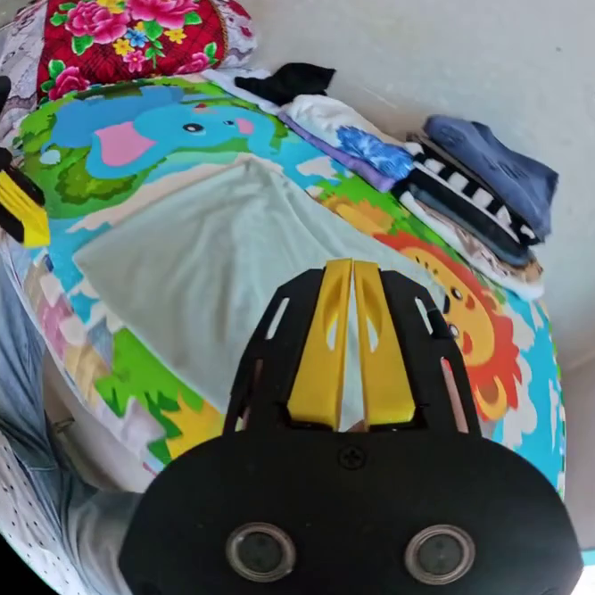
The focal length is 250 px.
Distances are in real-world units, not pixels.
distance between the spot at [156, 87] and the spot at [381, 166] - 85.6 centimeters
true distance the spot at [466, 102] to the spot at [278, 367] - 117.8 centimeters
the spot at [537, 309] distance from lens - 61.3 centimeters
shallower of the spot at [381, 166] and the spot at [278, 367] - The spot at [278, 367]
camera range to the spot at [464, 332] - 45.2 centimeters
